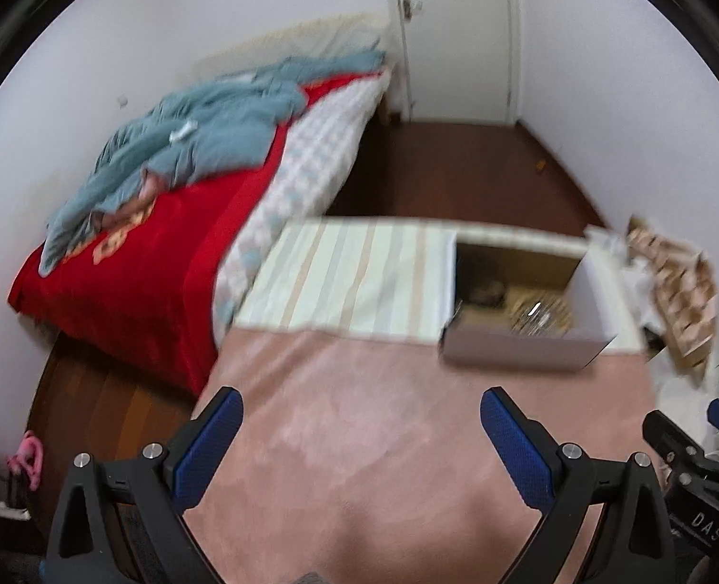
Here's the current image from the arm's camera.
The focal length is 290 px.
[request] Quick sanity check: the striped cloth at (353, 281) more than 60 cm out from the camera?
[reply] No
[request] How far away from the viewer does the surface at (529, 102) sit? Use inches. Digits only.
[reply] 60.1
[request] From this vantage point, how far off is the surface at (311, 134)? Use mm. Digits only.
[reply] 703
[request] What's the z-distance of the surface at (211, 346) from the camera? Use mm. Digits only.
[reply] 381
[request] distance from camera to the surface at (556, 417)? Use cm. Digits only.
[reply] 23.3
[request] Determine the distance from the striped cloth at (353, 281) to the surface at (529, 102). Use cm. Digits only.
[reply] 217.4
